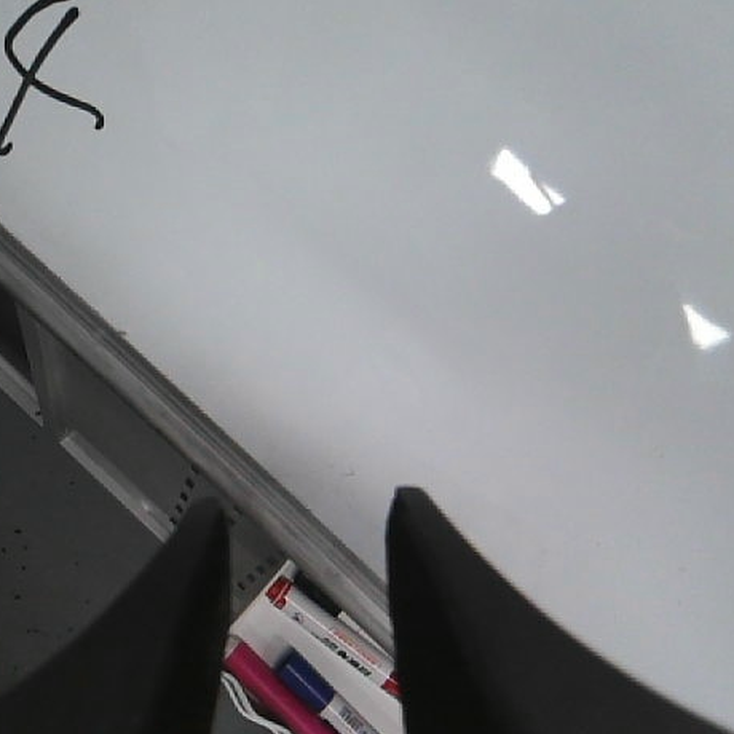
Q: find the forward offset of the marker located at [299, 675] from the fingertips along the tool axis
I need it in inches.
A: 9.2
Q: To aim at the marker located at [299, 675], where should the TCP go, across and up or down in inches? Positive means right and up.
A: [-0.2, -9.8]
